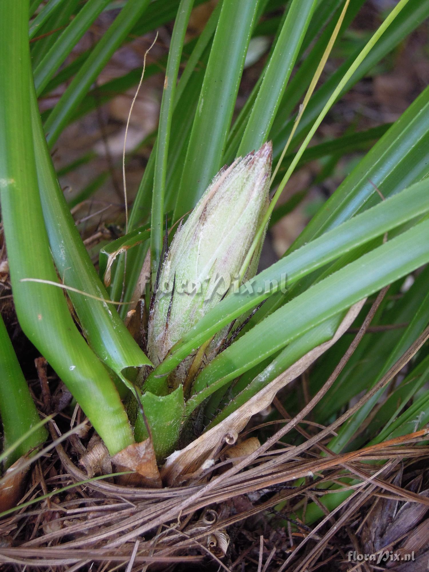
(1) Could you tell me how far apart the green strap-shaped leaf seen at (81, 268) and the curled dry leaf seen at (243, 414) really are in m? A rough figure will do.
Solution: 0.09
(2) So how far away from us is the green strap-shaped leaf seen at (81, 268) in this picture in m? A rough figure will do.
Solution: 0.23
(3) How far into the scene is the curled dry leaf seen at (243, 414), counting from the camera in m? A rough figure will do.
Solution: 0.23
